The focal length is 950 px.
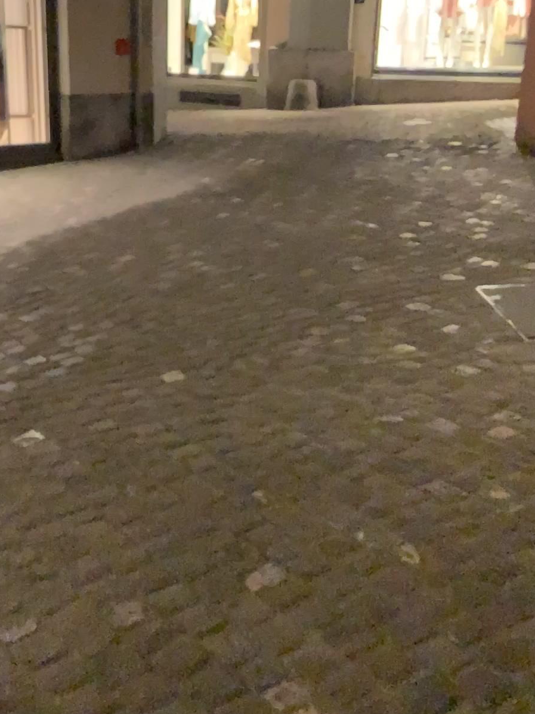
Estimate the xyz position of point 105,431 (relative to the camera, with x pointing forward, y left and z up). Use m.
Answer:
(3.02, 0.51, -0.24)

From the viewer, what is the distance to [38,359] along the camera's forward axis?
3658mm

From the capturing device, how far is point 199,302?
14.0 feet

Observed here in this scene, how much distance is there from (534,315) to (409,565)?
6.33ft

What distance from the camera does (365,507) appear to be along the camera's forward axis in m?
2.52

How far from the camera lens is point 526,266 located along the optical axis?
14.9 ft

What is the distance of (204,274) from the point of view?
4.68 metres

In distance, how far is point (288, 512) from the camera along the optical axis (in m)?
2.51

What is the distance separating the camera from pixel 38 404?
325cm

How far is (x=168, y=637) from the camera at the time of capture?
2.03 metres

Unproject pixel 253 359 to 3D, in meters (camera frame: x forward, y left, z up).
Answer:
(3.57, 0.05, -0.01)

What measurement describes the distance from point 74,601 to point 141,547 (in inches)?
9.9

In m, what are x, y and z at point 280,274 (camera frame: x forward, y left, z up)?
(4.61, -0.06, 0.40)

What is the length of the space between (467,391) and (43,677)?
5.90 feet

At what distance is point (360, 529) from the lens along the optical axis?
241 centimetres
